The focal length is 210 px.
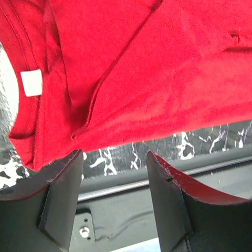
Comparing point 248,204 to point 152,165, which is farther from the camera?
point 152,165

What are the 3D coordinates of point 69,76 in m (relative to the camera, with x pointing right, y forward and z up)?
(-0.062, 0.222, 0.054)

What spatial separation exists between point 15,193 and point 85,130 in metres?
0.184

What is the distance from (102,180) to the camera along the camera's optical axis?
30.2 cm

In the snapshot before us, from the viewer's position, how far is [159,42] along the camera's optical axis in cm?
24.0

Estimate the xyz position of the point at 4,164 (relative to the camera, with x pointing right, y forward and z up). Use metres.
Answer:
(-0.152, 0.247, -0.048)

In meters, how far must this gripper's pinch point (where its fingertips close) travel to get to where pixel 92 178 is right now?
0.161

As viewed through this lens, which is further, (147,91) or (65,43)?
(147,91)

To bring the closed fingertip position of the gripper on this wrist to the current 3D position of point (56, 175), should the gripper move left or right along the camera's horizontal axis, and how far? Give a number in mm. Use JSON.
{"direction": "left", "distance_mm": 23}

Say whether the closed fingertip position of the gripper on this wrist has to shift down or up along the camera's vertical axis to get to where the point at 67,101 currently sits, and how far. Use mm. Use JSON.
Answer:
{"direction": "up", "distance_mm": 49}

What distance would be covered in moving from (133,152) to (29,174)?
14.5cm

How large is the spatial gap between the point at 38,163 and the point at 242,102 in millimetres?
301

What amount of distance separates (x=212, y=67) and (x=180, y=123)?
8.4cm

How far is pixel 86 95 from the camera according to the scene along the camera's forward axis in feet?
0.765

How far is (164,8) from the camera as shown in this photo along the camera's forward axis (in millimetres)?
224

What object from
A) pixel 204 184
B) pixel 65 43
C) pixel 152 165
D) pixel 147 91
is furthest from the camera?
pixel 147 91

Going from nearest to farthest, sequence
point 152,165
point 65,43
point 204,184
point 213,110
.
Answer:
point 204,184 → point 152,165 → point 65,43 → point 213,110

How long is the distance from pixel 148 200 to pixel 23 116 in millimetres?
235

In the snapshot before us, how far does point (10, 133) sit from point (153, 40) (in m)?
0.199

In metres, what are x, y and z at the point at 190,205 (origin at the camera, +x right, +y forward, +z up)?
(0.021, 0.067, -0.026)

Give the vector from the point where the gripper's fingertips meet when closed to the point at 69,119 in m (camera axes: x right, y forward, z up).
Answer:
(-0.059, 0.092, 0.028)

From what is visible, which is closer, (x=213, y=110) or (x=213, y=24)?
(x=213, y=24)

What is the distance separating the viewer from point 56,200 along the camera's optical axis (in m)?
0.084

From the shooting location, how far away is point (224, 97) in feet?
0.990

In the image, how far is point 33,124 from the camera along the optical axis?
23.4 cm

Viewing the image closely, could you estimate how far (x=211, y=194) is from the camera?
0.071m

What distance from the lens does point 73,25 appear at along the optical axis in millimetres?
206
